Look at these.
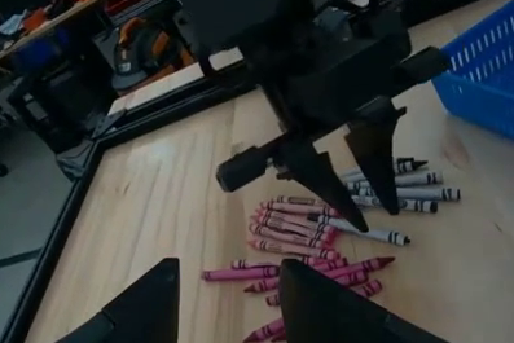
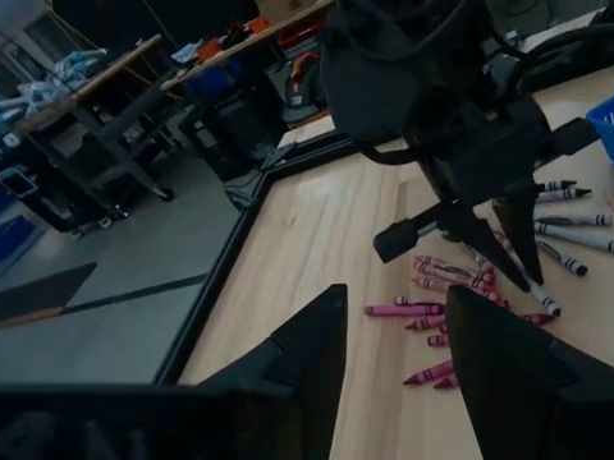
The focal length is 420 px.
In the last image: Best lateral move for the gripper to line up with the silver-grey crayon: right.
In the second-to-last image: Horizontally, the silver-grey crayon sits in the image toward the right.
